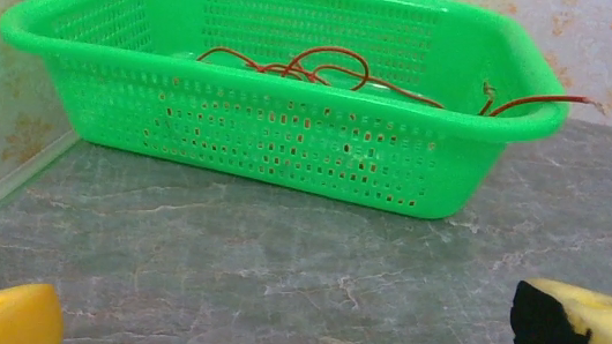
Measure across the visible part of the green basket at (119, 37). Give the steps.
True size ≈ 34.7 cm
Edges: (5, 13), (549, 134)
Size in pixels = √((549 − 5)² + (134 − 13)²) = 557 px
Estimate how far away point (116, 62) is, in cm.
26.7
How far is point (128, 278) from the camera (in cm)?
24.6
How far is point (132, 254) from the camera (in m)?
0.26
